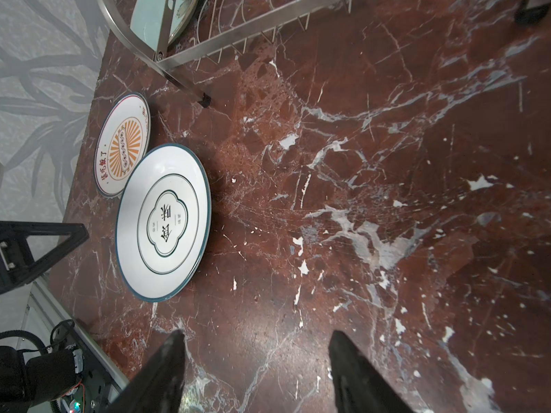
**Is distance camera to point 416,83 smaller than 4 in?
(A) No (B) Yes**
A

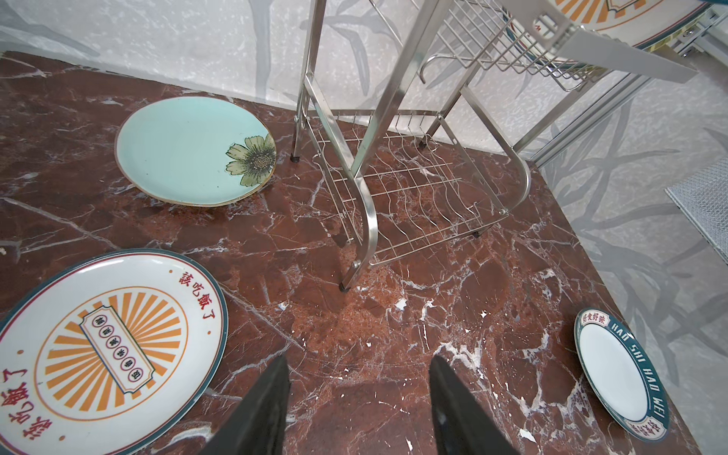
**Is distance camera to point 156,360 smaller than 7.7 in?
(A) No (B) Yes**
A

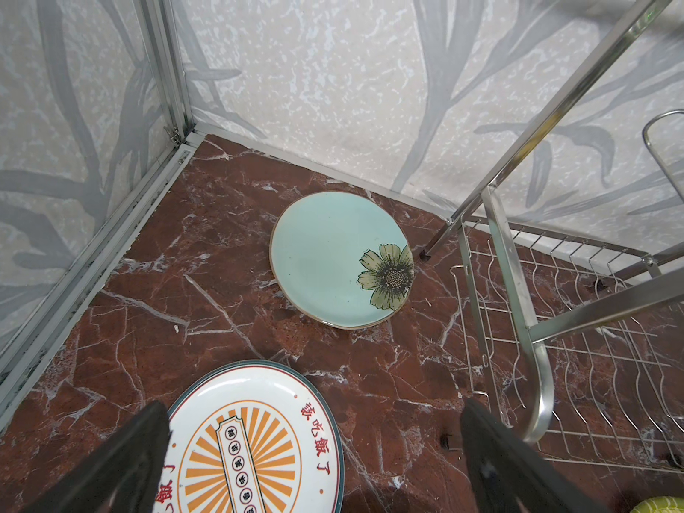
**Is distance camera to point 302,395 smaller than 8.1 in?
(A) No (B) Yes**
A

